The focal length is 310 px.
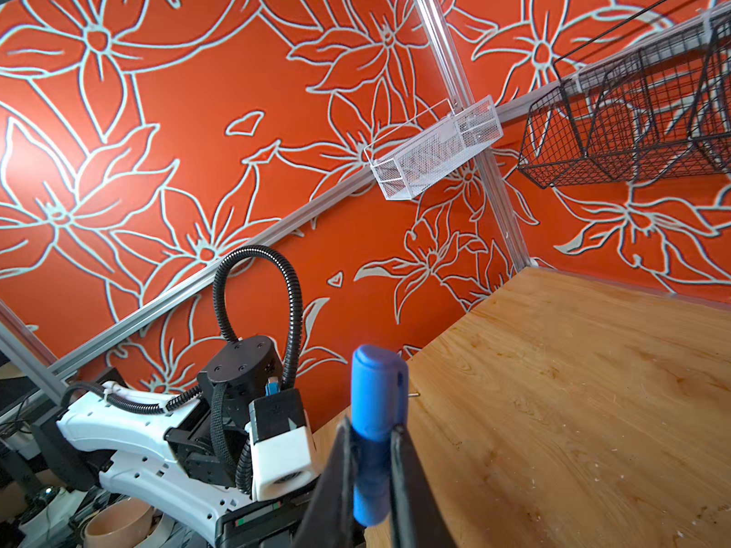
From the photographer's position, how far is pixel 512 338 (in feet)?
2.151

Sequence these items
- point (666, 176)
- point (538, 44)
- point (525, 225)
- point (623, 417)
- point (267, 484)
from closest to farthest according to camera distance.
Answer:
point (267, 484) < point (623, 417) < point (666, 176) < point (538, 44) < point (525, 225)

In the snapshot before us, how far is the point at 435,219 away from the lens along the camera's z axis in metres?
0.799

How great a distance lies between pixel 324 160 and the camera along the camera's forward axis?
69.3 cm

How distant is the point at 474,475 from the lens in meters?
0.470

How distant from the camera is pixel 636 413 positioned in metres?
0.421

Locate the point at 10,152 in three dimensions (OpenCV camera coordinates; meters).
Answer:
(-0.612, -0.196, 0.539)

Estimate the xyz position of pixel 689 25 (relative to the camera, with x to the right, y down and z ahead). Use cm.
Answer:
(38.5, -27.6, 34.7)

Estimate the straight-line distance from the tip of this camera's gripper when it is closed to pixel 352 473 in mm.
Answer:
20

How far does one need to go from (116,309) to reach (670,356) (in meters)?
0.971

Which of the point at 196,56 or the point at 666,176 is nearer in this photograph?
the point at 666,176

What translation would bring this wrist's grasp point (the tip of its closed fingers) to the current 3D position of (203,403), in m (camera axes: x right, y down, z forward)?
(-0.182, 0.087, 0.256)

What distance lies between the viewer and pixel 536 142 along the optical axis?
64.2 centimetres

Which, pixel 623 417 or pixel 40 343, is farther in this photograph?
pixel 40 343

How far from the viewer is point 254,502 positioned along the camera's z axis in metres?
0.225

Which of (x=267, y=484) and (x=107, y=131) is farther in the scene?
(x=107, y=131)

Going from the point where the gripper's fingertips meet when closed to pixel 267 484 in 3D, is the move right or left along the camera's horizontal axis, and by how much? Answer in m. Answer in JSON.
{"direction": "left", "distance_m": 0.054}

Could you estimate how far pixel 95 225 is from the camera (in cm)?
59.0

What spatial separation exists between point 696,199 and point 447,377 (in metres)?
0.505

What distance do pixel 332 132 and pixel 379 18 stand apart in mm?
264

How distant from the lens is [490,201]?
2.753 ft

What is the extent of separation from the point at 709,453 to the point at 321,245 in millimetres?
673

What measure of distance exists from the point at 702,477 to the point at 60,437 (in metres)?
0.728

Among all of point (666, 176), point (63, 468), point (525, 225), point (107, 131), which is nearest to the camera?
point (63, 468)

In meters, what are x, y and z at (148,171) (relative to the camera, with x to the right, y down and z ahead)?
(-0.419, -0.187, 0.600)

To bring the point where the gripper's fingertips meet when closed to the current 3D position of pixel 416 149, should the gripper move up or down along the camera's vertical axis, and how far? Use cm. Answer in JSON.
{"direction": "up", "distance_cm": 27.2}

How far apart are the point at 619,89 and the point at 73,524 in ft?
5.277
